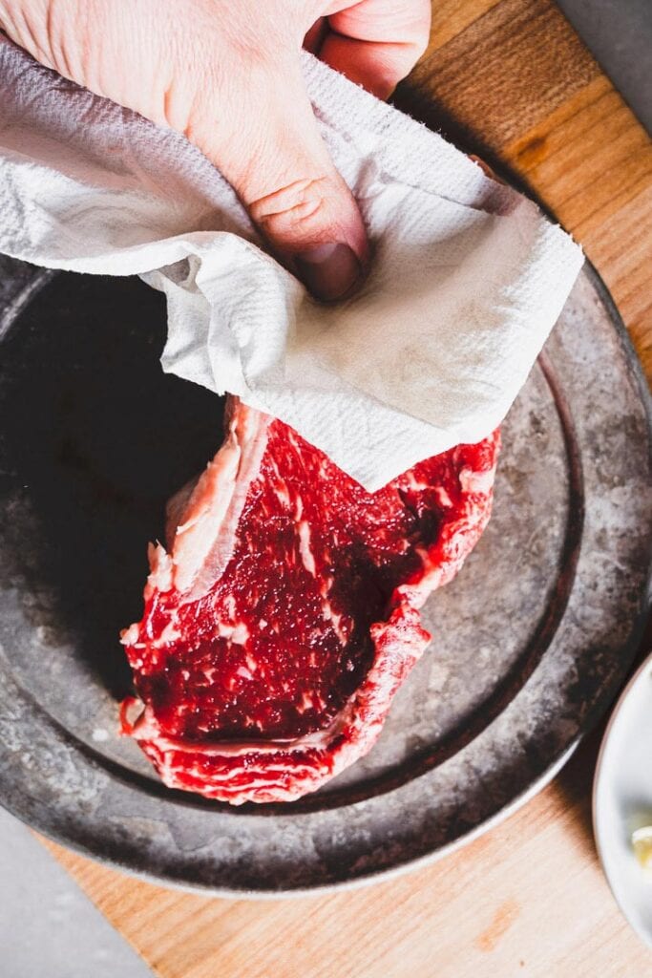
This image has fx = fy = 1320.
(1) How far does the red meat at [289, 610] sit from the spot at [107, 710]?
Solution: 7.6 cm
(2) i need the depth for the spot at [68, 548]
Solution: 42.7 cm
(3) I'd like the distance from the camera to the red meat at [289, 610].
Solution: 40.2 cm
